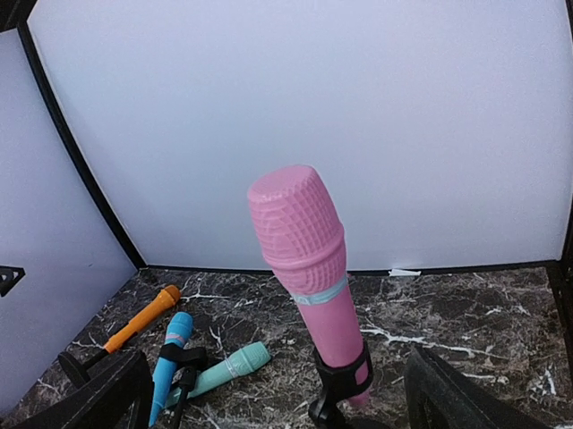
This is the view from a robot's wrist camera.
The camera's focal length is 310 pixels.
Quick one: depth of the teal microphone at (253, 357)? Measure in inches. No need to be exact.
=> 18 in
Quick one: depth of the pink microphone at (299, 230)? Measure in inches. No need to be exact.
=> 5 in
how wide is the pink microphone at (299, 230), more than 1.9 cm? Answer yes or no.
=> yes
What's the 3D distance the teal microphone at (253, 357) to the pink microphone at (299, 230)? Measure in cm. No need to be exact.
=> 39 cm
